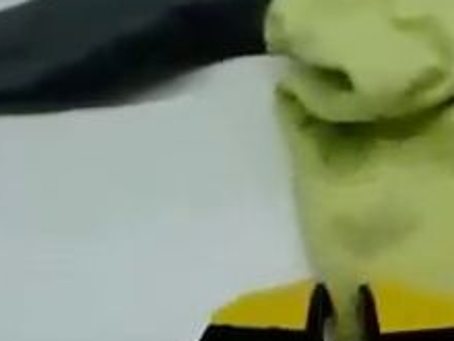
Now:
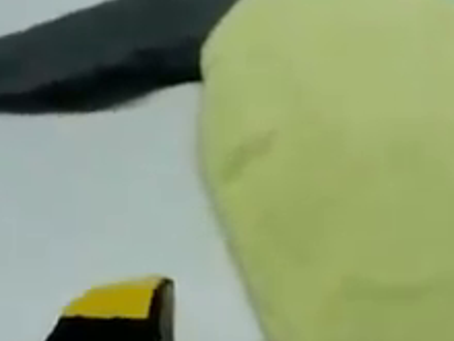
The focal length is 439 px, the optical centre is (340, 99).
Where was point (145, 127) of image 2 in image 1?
[180, 125]
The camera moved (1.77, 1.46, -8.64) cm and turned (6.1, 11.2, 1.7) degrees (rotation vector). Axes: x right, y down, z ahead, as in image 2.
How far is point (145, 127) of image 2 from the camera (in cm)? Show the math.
In image 1: (180, 125)
Lens distortion: too large to triangulate
Estimated depth ≈ 24.0 cm
